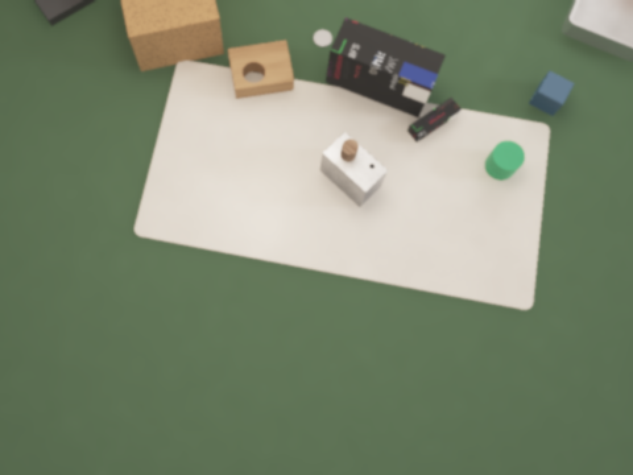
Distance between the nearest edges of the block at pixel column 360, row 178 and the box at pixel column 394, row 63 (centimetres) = 7.7 cm
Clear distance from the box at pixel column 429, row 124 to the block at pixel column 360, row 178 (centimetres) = 7.2 cm
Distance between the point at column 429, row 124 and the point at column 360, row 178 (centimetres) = 12.7 cm
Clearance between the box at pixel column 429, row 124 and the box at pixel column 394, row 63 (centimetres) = 0.5 cm
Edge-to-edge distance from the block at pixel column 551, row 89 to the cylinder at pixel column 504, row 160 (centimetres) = 7.5 cm
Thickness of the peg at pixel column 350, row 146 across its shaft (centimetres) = 1.8 cm
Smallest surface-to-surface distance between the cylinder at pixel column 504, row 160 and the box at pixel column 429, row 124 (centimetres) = 6.2 cm
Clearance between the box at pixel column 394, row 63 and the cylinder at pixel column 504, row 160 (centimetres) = 9.5 cm
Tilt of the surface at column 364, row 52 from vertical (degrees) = 90°
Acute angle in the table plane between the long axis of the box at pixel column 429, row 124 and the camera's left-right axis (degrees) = 36°
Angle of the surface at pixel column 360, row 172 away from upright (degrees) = 90°
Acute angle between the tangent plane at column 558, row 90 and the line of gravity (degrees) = 90°
